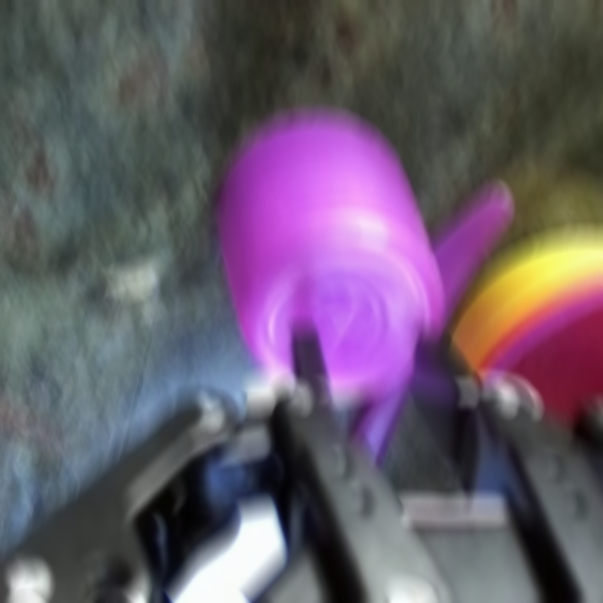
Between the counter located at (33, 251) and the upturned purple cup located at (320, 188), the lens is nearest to the upturned purple cup.
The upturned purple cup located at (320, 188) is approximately six centimetres in width.
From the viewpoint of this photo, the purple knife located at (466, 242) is twenty-five centimetres away.
